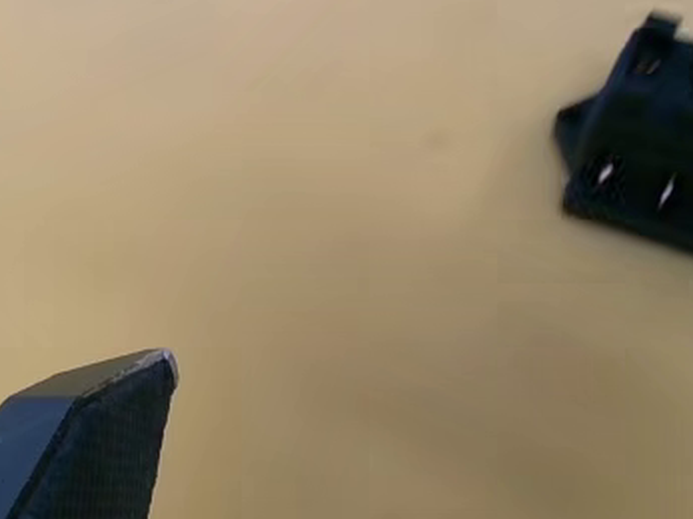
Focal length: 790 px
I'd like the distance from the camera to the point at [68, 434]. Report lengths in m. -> 0.070
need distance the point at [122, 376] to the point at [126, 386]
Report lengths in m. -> 0.001
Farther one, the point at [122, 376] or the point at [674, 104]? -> point at [674, 104]
